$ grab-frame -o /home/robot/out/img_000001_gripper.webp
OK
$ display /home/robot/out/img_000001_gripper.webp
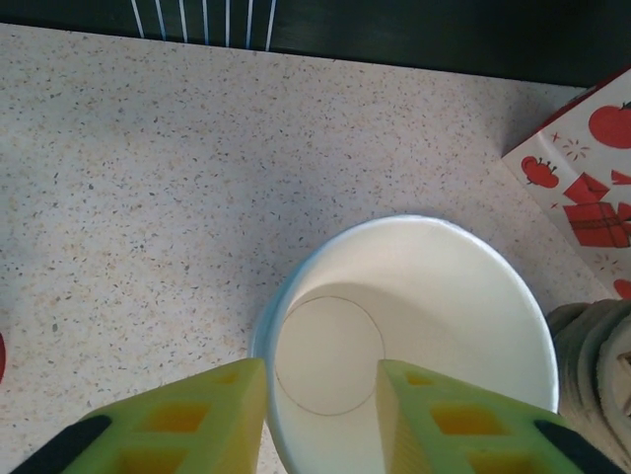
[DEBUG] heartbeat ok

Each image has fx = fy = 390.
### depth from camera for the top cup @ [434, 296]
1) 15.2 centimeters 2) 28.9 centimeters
1

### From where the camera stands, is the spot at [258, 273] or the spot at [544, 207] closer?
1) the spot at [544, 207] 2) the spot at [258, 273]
2

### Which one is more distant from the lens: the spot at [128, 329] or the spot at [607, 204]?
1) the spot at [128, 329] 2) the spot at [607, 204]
2

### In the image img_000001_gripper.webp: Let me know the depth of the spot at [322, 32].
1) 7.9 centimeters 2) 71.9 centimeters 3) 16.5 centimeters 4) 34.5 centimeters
4

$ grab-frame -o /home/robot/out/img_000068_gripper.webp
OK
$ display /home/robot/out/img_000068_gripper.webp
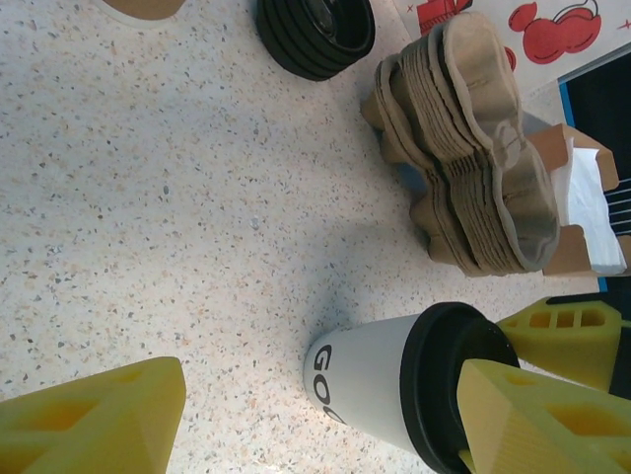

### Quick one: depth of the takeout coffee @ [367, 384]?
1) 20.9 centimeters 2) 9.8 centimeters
1

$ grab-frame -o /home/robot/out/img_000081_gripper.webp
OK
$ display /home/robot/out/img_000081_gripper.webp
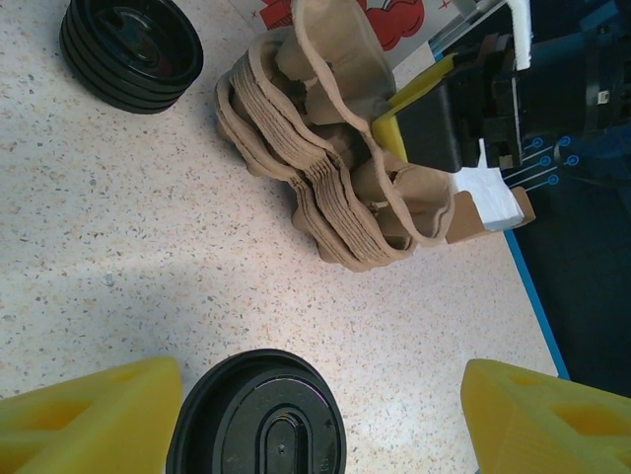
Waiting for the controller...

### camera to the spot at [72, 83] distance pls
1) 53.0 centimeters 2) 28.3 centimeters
2

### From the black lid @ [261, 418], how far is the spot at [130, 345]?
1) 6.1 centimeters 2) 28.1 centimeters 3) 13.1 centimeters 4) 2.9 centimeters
3

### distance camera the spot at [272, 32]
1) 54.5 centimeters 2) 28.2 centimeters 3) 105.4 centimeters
2

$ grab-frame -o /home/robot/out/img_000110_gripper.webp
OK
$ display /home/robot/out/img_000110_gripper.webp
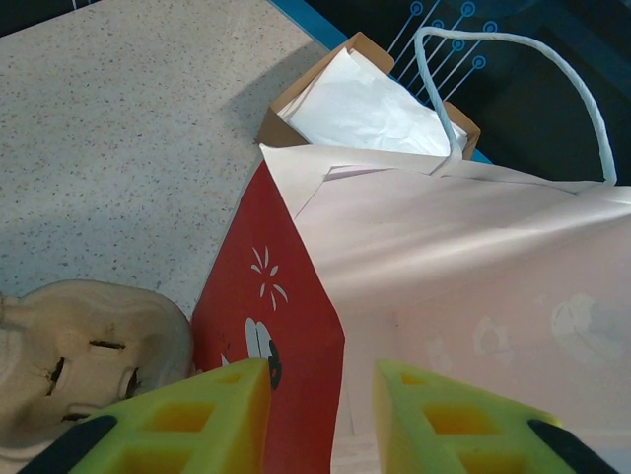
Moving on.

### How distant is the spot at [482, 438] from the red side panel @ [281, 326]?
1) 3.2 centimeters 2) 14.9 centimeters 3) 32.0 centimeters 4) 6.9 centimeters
4

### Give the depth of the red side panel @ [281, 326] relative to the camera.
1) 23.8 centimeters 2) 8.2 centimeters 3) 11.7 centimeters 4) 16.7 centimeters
3

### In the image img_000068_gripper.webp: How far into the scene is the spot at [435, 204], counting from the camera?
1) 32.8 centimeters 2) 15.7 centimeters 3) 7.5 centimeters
1

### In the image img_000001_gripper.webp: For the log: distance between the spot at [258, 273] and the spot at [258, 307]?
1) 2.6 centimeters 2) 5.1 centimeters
1

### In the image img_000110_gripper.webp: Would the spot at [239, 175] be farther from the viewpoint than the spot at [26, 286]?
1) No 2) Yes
2

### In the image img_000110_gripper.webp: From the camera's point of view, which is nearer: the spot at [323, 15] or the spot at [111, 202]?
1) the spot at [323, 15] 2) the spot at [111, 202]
2

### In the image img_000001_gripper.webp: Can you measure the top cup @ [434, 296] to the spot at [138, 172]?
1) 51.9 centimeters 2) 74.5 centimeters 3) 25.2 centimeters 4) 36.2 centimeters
3

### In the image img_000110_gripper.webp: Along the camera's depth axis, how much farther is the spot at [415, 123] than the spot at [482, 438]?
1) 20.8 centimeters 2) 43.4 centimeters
2

